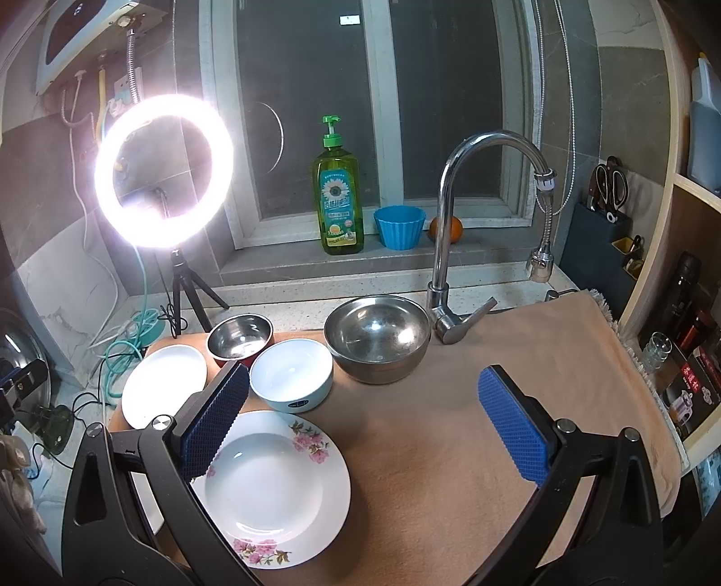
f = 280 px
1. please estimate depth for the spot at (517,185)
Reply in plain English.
From where the picture was taken, the spot at (517,185) is about 636 mm away.
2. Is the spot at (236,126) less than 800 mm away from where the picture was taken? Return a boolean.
true
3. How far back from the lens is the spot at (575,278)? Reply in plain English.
From the viewpoint of this photo, the spot at (575,278) is 514 mm away.
